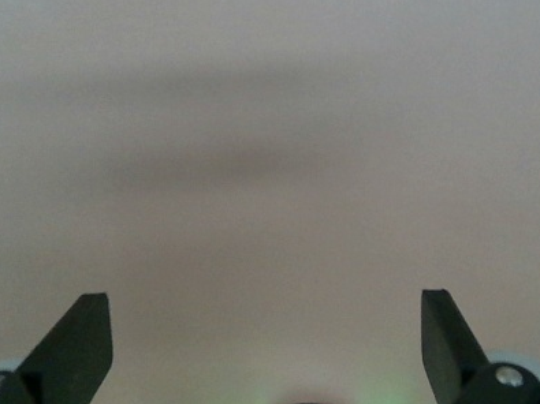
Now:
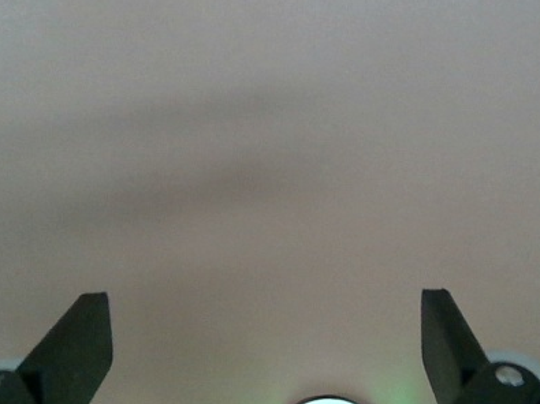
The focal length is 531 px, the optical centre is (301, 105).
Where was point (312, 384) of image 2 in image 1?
[297, 390]
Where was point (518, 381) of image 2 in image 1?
on the gripper
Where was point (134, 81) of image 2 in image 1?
[137, 64]
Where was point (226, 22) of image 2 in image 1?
[237, 10]
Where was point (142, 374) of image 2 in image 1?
[127, 363]
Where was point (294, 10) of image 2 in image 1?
[310, 3]
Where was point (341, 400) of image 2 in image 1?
out of view
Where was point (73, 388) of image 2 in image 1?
on the gripper
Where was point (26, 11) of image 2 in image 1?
out of view
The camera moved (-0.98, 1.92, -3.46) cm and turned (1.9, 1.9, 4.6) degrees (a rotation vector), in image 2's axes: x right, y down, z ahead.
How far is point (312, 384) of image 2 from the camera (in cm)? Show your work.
Match in image 1: (297, 390)
Lens distortion: small
With the camera's turn undone = (297, 390) rotated by (-1.9, -1.9, -4.6) degrees = (303, 413)
Parallax in y = 413 - 384 = 29 px
Pixels from centre = 413 - 105 = 308 px
Depth = (focal length * move down - pixels from centre * move ahead) / parallax = (531 * 1.92 - 308 * (-3.46)) / 29 = (1019.52 - (-1065.68)) / 29 = 2085.2 / 29 = 71.9 cm
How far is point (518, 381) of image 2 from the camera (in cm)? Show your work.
Match in image 1: it moves with the camera, so can't triangulate
Depth by eye ~ 10.1 cm
